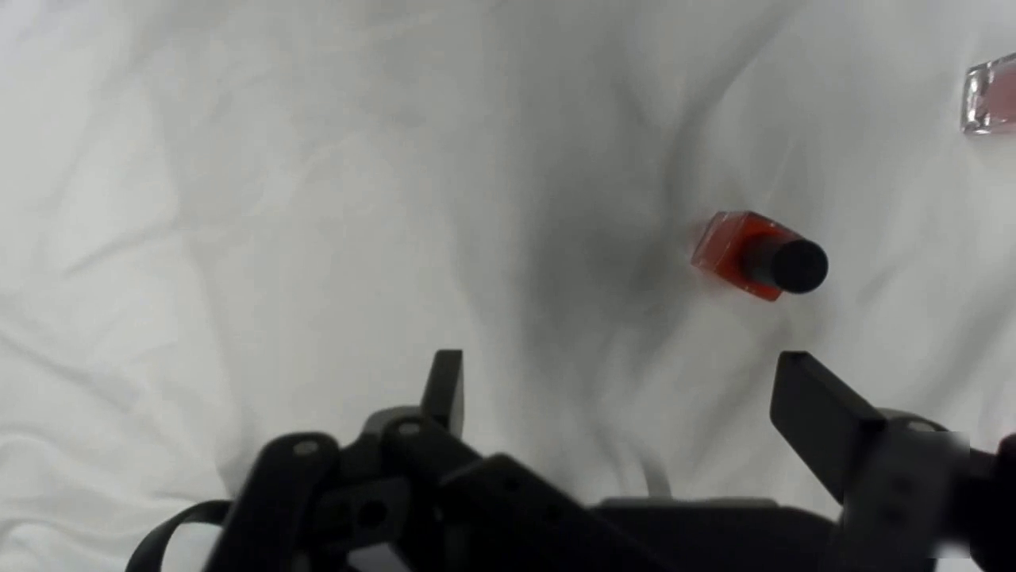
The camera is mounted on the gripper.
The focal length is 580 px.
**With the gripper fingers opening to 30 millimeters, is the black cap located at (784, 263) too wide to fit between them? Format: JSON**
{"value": false}

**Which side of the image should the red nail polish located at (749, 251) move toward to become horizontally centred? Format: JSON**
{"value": "left"}

